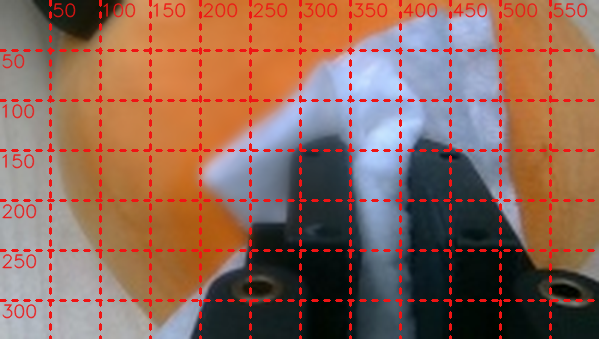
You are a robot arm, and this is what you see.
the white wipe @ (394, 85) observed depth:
10.2 cm
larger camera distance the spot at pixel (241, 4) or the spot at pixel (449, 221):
The spot at pixel (241, 4)
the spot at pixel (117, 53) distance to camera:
13.3 cm
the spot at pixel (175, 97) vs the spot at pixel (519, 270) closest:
The spot at pixel (519, 270)
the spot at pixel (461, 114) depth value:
10.6 cm
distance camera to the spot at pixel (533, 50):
11.5 cm
